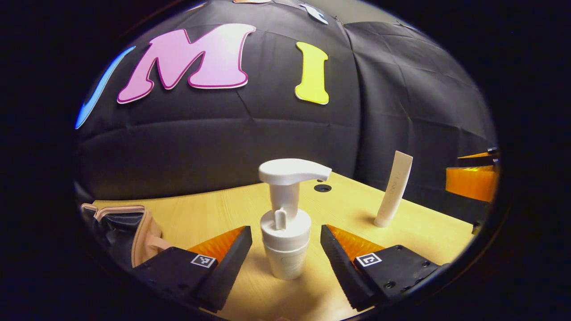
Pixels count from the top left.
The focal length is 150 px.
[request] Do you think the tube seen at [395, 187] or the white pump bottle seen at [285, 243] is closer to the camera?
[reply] The white pump bottle
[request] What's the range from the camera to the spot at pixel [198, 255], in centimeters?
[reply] Around 6.3 centimeters
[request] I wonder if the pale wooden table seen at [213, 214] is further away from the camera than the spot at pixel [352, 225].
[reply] Yes
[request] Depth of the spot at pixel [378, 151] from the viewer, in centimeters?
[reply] Around 59.9 centimeters
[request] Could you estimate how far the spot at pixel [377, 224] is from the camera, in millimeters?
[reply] Around 228 millimeters
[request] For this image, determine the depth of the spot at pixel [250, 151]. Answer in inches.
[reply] Around 15.6 inches
